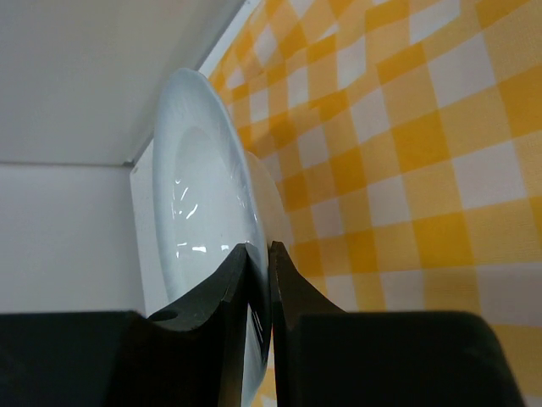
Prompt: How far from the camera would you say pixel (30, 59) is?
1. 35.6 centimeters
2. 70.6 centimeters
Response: 1

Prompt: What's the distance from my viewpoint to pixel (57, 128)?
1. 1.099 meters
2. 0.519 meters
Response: 2

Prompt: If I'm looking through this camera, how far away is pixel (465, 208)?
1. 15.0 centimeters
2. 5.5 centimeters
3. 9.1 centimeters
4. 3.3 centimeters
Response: 1

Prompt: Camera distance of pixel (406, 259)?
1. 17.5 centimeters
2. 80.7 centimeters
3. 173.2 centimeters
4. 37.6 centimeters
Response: 1

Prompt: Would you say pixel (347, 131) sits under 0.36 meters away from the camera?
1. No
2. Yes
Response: 2

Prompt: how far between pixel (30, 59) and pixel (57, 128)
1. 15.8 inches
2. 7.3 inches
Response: 2

